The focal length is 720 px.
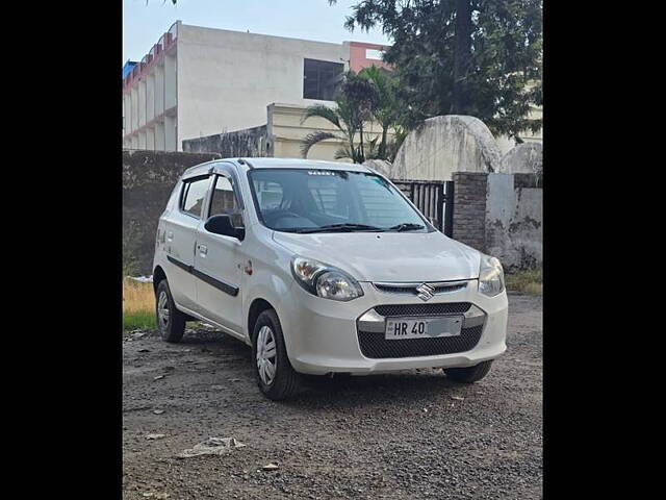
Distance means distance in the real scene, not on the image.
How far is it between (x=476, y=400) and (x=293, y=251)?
161cm

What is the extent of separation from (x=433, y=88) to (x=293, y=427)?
1665cm

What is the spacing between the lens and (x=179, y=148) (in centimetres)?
2462

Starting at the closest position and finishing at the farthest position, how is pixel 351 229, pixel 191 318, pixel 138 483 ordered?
pixel 138 483, pixel 351 229, pixel 191 318

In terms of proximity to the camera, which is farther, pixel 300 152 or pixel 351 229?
pixel 300 152

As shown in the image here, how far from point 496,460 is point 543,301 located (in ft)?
7.50

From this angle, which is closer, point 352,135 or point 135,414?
point 135,414

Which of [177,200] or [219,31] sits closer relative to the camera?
[177,200]

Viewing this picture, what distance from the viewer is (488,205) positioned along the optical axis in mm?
11766

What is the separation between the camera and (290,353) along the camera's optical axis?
4.43 meters

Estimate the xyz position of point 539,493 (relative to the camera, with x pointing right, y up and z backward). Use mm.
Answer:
(973, -1144, -3369)

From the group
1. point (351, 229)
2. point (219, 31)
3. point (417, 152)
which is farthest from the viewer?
point (219, 31)

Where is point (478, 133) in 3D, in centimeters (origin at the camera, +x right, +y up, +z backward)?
(253, 202, -1246)

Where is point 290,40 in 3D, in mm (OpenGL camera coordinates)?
(-1547, 7699, -26266)

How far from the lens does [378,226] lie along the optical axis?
17.4ft

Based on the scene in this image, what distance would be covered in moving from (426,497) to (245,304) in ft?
7.00

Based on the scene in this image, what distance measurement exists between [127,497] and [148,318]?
5.12 meters

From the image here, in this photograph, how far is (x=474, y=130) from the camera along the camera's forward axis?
12469 millimetres

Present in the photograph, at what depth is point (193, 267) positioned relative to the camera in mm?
5934

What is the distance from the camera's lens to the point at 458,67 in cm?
1933

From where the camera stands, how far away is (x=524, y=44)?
18453mm

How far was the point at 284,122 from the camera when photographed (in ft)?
58.9

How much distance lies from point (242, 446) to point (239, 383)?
143 centimetres
